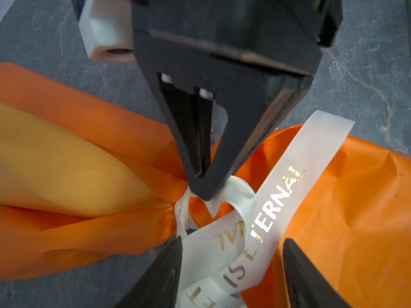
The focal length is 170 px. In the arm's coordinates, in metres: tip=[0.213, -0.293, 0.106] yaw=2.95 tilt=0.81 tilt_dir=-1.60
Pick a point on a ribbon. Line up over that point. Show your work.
Ribbon: at (279, 192)
Where the gripper would land: (227, 251)
Offset right in the image ≈ 0.033 m
Offset up in the image ≈ 0.031 m
Image right, in the arm's axes = (cos(yaw), sin(yaw)) = (cos(2.95), sin(2.95)) = (-0.982, 0.190)
Image up, in the arm's axes = (-sin(yaw), cos(yaw)) = (-0.190, -0.982)
Move = offset right × image right + offset up × image up = 0.033 × (-0.982, 0.190) + 0.031 × (-0.190, -0.982) = (-0.038, -0.024) m
Target = tip + move = (0.213, -0.293) + (-0.038, -0.024) = (0.175, -0.317) m
Length of the move = √((-0.038)² + (-0.024)²) = 0.045 m
Lined up to begin with (within 0.02 m)? 0.045 ≥ 0.02, so no
